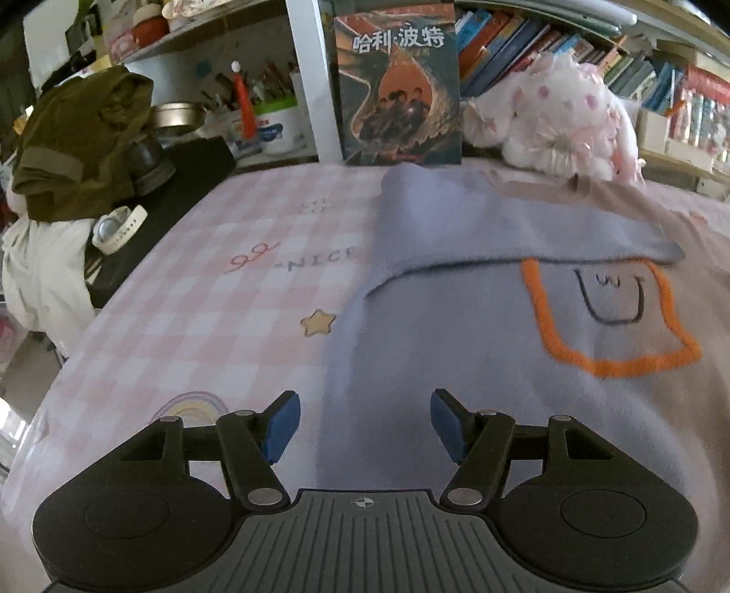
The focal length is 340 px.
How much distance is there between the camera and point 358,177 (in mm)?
428

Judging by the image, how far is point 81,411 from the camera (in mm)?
205

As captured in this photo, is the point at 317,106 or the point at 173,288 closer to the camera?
the point at 173,288

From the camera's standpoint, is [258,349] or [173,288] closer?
[258,349]

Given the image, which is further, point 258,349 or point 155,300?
point 155,300

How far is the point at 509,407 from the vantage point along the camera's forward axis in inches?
6.46

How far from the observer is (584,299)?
0.681 feet

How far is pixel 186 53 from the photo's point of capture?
581 millimetres

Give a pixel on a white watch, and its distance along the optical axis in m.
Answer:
[120, 227], 0.337 m

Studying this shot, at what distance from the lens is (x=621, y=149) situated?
1.029ft

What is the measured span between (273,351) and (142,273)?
243mm

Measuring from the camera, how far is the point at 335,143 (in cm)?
46.7

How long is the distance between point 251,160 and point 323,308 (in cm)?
46.6

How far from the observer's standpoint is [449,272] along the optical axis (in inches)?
9.52

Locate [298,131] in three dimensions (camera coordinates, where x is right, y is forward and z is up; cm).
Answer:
(-12.0, 53.1, 32.3)

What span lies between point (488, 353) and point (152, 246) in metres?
0.415

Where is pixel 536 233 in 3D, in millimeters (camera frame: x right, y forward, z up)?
(143, 257, 68)

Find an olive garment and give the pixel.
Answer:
[82,142]

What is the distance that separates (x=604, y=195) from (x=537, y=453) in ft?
1.212
